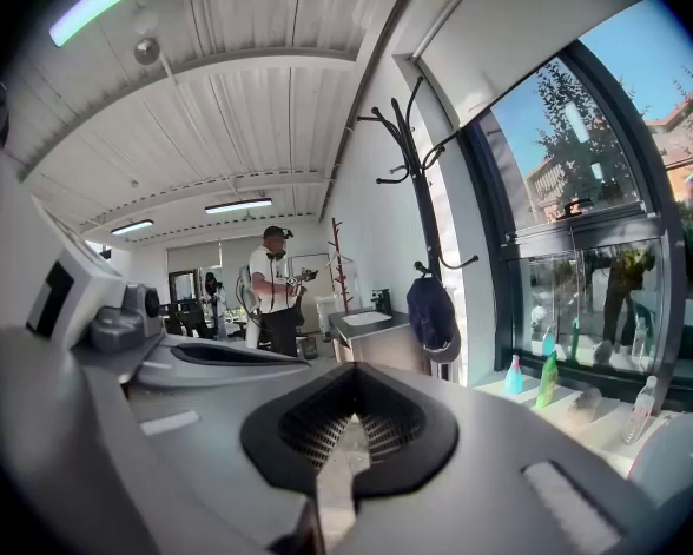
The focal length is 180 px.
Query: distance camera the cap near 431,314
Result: Roughly 401 mm from the viewpoint.
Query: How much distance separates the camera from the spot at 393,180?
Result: About 539 mm from the camera.
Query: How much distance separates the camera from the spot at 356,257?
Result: Roughly 1971 mm from the viewpoint.
